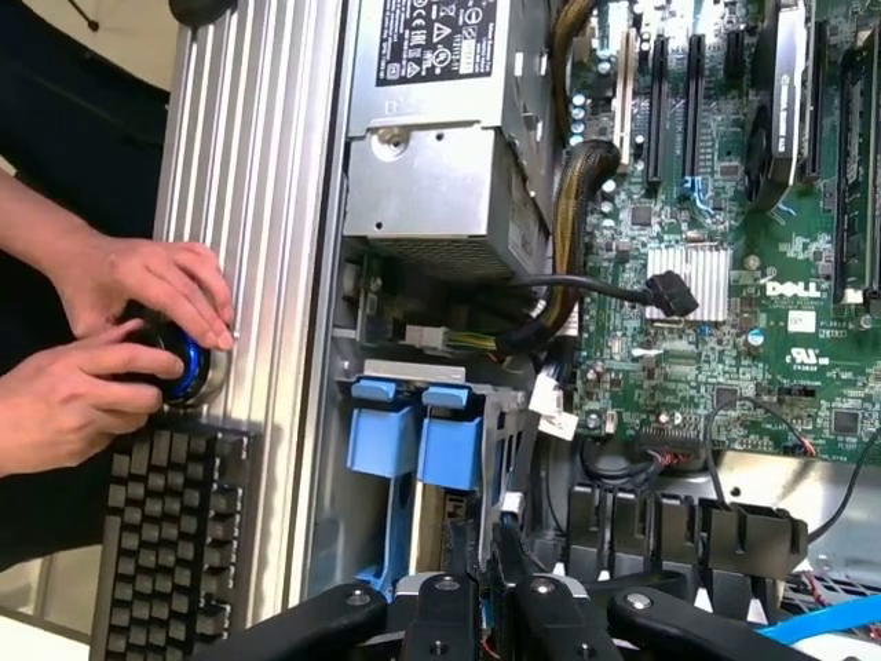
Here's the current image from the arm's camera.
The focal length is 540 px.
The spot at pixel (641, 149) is 21 millimetres above the table.
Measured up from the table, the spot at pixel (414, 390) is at 148 millimetres.
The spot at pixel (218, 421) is 0 millimetres above the table.
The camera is 365 millimetres above the table.
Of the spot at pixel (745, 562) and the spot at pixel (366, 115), the spot at pixel (366, 115) is higher.
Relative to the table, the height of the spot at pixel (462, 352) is 84 millimetres.
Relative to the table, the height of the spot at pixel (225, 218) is 0 millimetres.
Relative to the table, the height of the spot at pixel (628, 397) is 17 millimetres.
